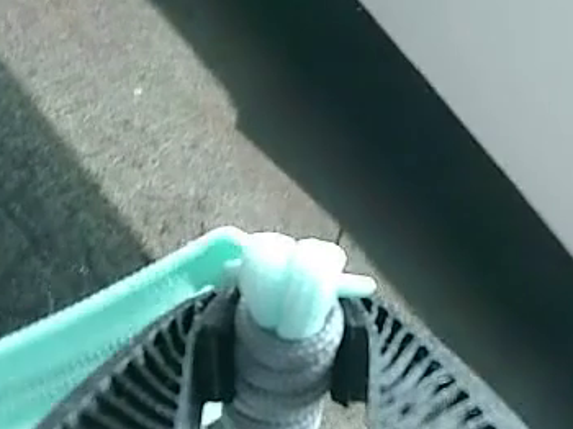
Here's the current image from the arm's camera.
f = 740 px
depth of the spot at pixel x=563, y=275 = 550 millimeters
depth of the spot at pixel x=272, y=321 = 121 millimeters
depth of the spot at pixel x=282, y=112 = 492 millimeters
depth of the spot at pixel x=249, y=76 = 492 millimeters
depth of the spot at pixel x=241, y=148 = 470 millimeters
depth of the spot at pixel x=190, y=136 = 454 millimeters
